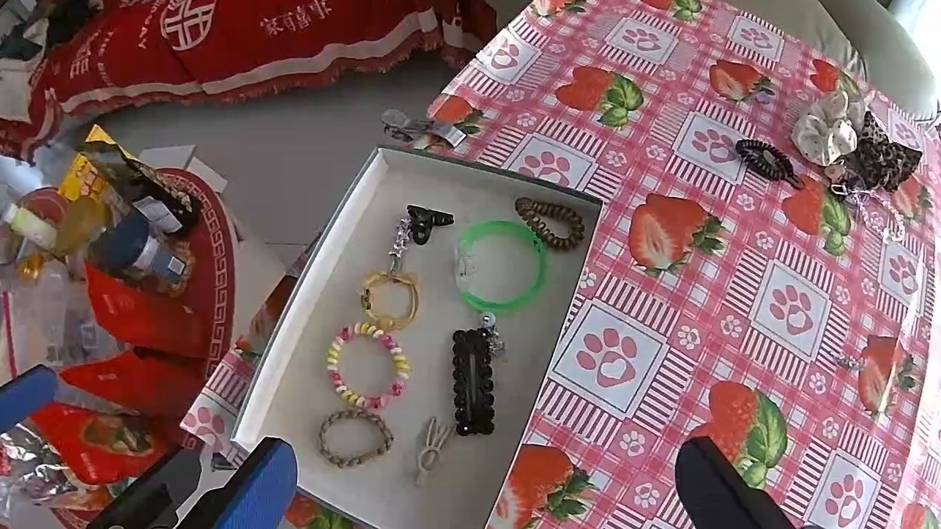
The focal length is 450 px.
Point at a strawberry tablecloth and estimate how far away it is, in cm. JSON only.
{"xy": [752, 327], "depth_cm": 33.0}
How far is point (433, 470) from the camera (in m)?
0.321
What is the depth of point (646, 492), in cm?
30.2
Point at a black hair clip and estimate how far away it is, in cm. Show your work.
Pixel: (474, 381)
Edges: (471, 329), (475, 435)
Apparent size = √((475 − 471)² + (435 − 329)²) = 106 px
Actual size ≈ 8.1 cm
Distance from the camera = focal length × actual size / apparent size = 450 × 8.1 / 106 = 34.4 cm
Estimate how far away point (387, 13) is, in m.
0.891
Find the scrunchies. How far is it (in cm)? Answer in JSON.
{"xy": [852, 144], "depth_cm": 33.2}
